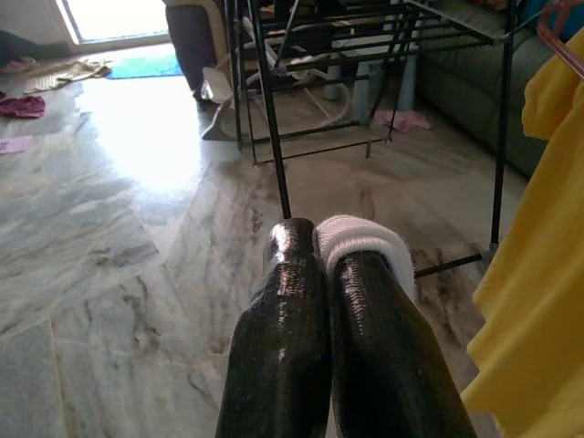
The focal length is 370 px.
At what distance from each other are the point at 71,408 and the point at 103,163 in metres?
0.924

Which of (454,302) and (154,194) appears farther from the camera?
(154,194)

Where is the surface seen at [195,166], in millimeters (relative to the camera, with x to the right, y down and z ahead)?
(-372, -195, 1395)

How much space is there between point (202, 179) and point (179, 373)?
711mm

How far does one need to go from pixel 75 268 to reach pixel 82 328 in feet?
0.697

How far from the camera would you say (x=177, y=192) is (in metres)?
1.283

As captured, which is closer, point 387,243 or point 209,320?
point 387,243

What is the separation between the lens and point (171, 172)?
1.369 meters

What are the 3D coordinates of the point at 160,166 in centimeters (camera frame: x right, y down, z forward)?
(-50.8, -19.6, 139.9)

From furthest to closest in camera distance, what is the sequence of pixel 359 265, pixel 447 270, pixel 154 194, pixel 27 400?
pixel 154 194, pixel 447 270, pixel 27 400, pixel 359 265

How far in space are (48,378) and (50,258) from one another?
1.258 ft

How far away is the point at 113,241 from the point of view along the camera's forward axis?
3.662ft

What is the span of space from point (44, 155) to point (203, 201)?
0.750m

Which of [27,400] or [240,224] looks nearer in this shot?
[27,400]

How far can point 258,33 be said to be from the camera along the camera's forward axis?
686 mm

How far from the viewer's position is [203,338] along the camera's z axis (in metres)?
0.879

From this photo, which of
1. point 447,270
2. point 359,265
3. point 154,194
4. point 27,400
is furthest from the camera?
point 154,194

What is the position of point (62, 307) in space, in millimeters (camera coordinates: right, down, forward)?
(-599, 230, 952)

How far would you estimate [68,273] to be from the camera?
1031 mm

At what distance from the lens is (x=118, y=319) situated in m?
0.922

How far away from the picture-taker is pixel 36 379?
0.819 metres

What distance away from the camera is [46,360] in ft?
2.783

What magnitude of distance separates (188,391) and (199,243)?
0.436m
